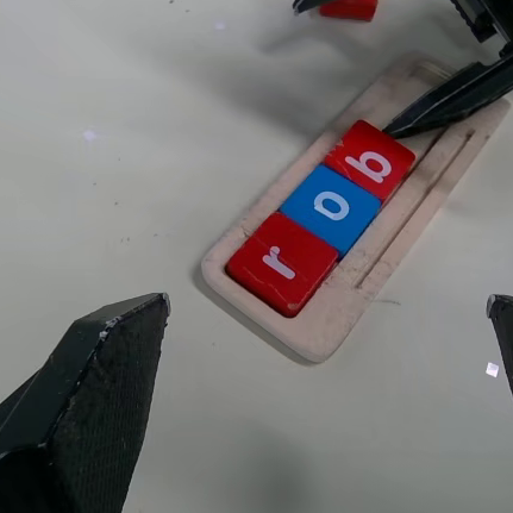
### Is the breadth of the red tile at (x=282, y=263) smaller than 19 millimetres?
No.

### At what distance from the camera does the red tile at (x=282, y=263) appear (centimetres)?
Roughly 17.5 centimetres.

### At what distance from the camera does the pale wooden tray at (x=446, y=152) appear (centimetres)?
The depth is 21.4 centimetres.

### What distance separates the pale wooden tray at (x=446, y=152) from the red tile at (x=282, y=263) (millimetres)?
I get 98 millimetres.

